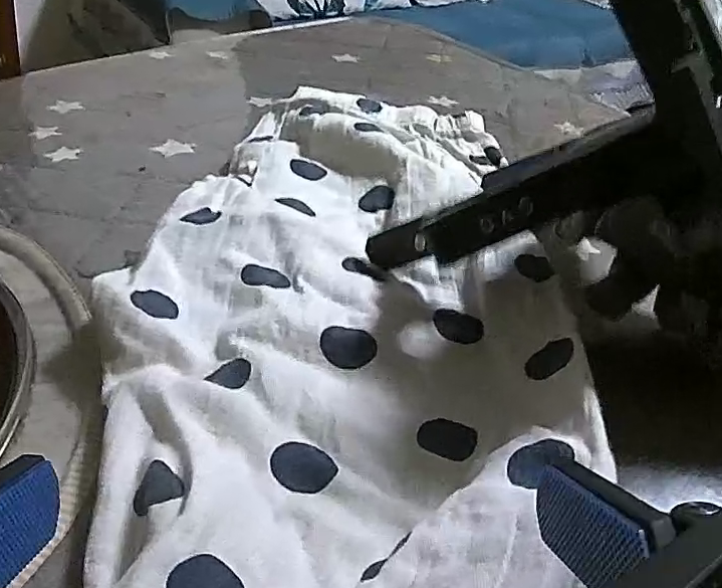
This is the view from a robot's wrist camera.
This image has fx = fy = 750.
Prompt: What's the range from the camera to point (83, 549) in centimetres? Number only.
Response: 21.2

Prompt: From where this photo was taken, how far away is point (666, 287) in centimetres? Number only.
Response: 28.9

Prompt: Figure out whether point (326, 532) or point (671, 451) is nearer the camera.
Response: point (326, 532)

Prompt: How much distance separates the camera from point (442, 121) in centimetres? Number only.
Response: 47.6

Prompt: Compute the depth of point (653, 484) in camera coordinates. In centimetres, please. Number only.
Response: 25.0

